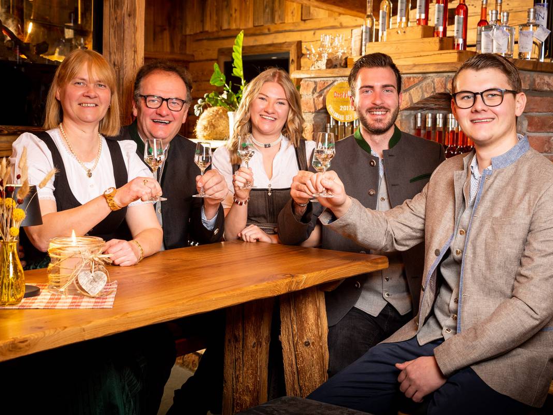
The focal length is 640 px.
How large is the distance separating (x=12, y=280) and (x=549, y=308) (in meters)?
1.45

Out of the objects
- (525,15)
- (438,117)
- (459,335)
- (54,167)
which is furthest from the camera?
(525,15)

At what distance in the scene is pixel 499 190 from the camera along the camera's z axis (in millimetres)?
1990

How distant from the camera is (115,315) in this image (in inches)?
58.1

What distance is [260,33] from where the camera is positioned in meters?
7.87

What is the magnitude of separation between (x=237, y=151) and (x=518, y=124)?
5.47 ft

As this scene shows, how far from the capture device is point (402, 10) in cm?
401

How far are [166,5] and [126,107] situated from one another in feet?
19.7

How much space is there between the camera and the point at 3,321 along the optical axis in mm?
1429

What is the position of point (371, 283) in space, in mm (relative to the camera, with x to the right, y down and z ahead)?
(388, 312, 2606)

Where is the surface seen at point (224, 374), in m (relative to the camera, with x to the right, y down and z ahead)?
(-0.21, 0.67, 2.58)

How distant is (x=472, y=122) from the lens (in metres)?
2.05

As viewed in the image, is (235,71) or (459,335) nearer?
(459,335)

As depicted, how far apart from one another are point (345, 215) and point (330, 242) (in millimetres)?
519

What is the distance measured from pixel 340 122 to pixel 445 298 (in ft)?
7.49

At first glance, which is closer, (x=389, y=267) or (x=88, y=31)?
(x=389, y=267)

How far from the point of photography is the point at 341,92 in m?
4.14

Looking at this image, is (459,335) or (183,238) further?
(183,238)

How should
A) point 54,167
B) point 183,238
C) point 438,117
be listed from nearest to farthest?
point 54,167, point 183,238, point 438,117

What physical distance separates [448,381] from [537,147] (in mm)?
1914

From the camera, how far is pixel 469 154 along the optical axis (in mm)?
2194

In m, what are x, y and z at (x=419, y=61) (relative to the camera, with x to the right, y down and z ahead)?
(0.87, -0.88, 3.85)

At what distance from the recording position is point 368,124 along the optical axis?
275 centimetres
